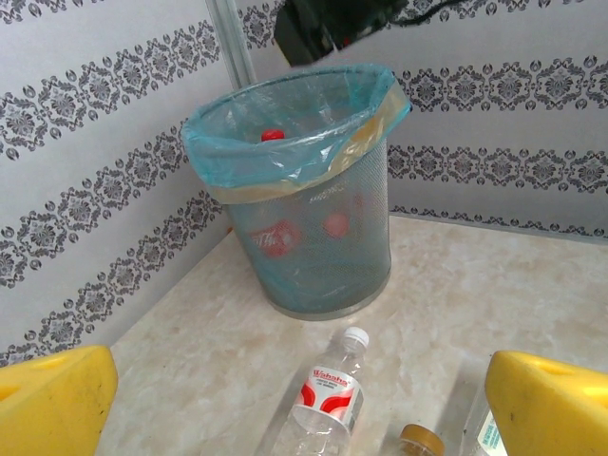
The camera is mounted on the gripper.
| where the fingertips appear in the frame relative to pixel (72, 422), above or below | above |
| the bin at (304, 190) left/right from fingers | 0.004 metres right |
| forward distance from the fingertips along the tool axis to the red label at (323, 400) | 0.193 metres |
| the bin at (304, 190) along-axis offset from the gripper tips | 0.305 metres |
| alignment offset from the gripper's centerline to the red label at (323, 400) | 0.024 metres right / 0.245 metres down |
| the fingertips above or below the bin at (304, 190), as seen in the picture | below |
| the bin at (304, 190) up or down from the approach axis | down |
